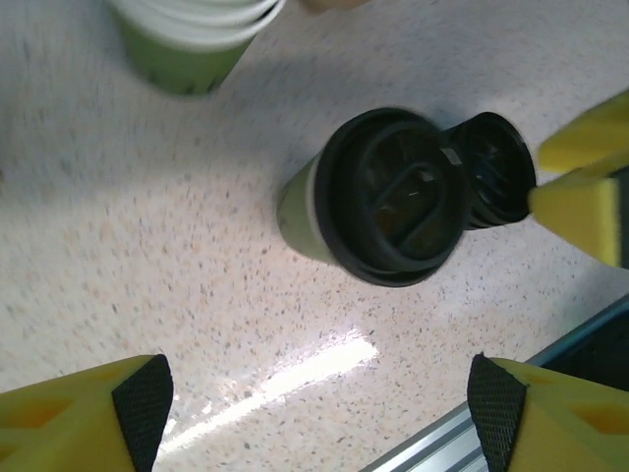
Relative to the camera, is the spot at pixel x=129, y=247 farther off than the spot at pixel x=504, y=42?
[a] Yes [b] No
[b] No
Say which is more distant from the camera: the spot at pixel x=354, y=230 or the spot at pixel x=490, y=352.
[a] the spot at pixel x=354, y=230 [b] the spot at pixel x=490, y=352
[b] the spot at pixel x=490, y=352
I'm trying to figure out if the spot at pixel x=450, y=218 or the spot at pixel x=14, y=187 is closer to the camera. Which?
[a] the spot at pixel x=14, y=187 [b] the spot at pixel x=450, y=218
[b] the spot at pixel x=450, y=218
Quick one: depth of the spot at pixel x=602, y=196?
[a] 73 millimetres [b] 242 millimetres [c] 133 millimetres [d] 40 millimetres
[c] 133 millimetres
